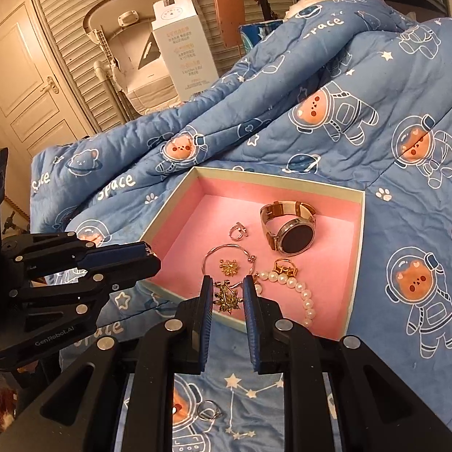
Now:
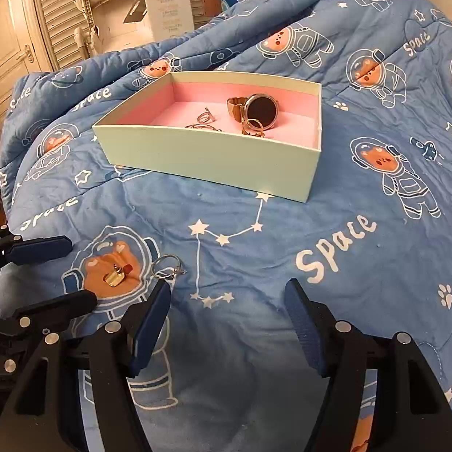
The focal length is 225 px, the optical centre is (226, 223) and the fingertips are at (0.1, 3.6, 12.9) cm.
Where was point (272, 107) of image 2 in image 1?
[308, 232]
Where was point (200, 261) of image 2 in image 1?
[233, 408]
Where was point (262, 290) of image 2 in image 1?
[277, 429]
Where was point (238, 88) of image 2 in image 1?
[272, 192]
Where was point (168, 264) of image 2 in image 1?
[209, 406]
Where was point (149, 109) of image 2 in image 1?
[177, 216]
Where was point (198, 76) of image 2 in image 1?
[226, 174]
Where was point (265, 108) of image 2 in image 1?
[301, 236]
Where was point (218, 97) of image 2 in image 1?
[250, 197]
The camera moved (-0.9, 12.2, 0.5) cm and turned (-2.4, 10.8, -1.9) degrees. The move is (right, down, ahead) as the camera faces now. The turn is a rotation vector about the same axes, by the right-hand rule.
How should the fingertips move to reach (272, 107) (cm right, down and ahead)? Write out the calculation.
In image 1: (308, 232)
Lens distortion: too large to triangulate
Depth by eye: about 20.8 cm
Right of the camera: about 4.7 cm
Down from the camera: about -12.1 cm
From the fingertips = (right, down, depth) - fingertips = (4.7, -12.1, 20.8) - (0.1, 3.6, 12.9) = (4.6, -15.7, 7.9) cm
Is that point where the fingertips would close? no
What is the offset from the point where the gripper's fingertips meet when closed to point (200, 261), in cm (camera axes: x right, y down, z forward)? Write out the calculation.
In image 1: (233, 408)
Lens distortion: too large to triangulate
Depth by eye: about 13.8 cm
Right of the camera = (x - centre x) * depth / focal length = (200 - 226) * 13.8 / 225 = -1.6 cm
Down from the camera = (y - centre y) * depth / focal length = (261 - 223) * 13.8 / 225 = 2.3 cm
From the fingertips = (right, down, depth) - fingertips = (-1.6, 2.3, 13.8) - (0.1, 3.6, 12.9) = (-1.7, -1.3, 0.9) cm
Is that point where the fingertips would close? maybe
